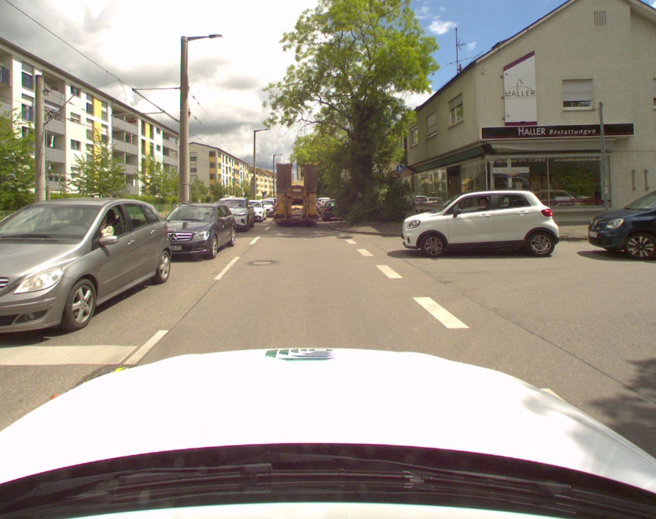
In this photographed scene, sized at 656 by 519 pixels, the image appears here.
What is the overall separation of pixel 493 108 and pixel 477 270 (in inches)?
416

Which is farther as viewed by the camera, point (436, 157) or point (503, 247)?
point (436, 157)

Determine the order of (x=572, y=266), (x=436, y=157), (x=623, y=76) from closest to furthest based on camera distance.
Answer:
(x=572, y=266)
(x=623, y=76)
(x=436, y=157)

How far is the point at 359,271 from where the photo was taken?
28.9ft

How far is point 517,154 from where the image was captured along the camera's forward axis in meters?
16.8

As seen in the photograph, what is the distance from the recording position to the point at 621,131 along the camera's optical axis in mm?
16640

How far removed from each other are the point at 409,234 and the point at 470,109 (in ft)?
30.6

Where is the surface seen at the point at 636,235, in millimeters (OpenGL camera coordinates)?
(6416, 571, -9337)

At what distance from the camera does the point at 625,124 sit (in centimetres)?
1660

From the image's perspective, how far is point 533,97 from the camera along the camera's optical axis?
16416 millimetres

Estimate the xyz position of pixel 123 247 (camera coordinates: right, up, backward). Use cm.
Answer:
(-306, 18, -599)

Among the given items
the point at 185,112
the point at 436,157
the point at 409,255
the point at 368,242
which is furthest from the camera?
the point at 436,157

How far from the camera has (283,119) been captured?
25.9 m

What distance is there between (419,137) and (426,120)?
1.62m

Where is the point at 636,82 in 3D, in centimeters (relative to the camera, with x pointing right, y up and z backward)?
(1235, 708, -1693)

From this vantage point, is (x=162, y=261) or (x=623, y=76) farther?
(x=623, y=76)

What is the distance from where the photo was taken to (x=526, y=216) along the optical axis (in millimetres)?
10042

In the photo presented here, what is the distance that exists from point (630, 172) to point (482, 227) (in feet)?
37.3

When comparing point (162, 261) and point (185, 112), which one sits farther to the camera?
point (185, 112)

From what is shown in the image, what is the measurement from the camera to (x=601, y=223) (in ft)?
33.4

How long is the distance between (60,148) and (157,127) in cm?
2561

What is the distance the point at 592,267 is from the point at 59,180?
43.3m

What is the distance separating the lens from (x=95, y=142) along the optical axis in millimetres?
37032
